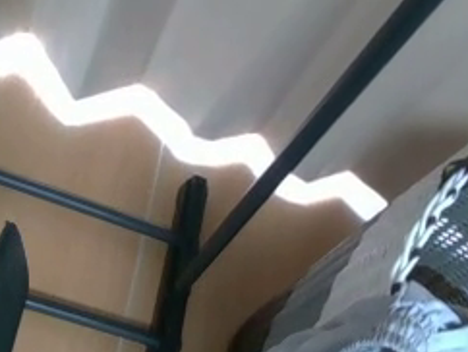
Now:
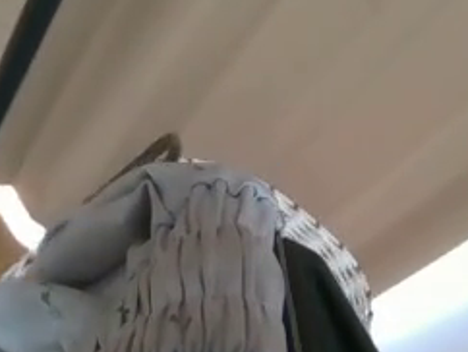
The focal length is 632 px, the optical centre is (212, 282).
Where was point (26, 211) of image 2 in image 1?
[264, 157]
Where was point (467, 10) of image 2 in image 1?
out of view
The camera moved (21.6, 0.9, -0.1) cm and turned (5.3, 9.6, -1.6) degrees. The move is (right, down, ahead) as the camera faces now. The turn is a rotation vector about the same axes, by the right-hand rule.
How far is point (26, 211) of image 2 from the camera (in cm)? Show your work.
In image 1: (264, 157)
Lens distortion: small
Without the rotation = (264, 157) rotated by (-5.3, -9.6, 1.6) degrees = (160, 217)
Parallax in x = 160 - 26 = 134 px
Pixels from centre = 160 - 212 = -52 px
Depth = (focal length * move right - pixels from centre * move ahead) / parallax = (632 * 21.6 - (-52) * (-0.1)) / 134 = (13651.2 - 5.2) / 134 = 13646 / 134 = 101.8 cm
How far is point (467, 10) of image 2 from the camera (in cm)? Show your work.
In image 1: out of view, so can't triangulate
Depth by eye ≈ 73.8 cm
